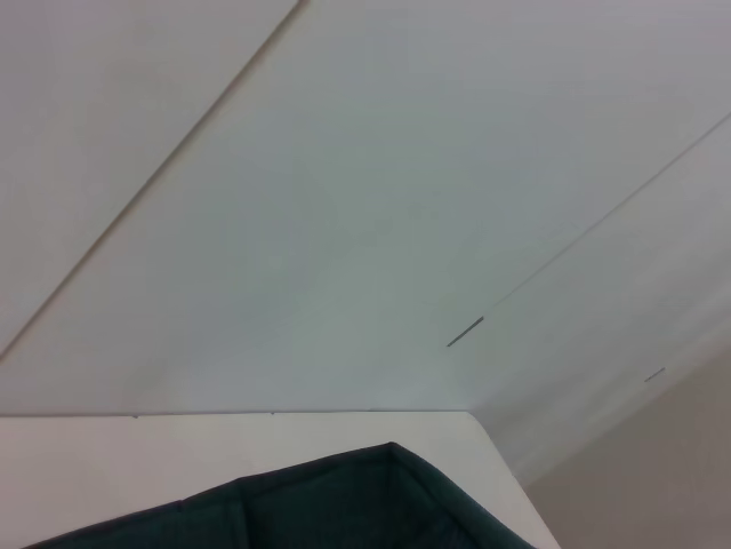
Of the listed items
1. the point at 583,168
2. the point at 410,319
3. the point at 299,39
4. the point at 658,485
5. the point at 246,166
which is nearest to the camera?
the point at 299,39

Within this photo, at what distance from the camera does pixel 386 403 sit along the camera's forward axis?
2.217 feet

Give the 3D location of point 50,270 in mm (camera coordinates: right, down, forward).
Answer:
(-136, -3, 309)

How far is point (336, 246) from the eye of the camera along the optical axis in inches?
15.90

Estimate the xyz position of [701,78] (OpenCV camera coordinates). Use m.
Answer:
(0.220, -0.128, 0.451)

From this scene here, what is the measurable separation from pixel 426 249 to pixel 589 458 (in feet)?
4.287

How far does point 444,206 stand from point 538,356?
1.379 ft

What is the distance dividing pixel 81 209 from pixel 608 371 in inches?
35.68

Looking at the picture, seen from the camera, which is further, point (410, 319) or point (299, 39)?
point (410, 319)

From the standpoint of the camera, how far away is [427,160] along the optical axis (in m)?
0.379

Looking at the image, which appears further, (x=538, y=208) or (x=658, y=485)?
(x=658, y=485)

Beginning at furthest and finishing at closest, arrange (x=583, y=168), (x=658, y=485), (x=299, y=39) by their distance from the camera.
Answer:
(x=658, y=485), (x=583, y=168), (x=299, y=39)

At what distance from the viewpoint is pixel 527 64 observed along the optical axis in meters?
0.353

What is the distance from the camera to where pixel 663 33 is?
15.31 inches

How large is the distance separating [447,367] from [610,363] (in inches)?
16.57

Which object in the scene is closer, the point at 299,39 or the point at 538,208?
the point at 299,39

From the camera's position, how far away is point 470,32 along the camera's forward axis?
12.41 inches

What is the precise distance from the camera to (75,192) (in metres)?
0.281

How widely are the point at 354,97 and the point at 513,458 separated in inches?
41.42

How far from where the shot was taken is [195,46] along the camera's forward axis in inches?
9.97

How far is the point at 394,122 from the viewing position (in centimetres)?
34.0

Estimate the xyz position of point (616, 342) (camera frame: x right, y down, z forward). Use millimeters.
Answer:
(335, 84, 913)

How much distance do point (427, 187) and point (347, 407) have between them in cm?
29.5
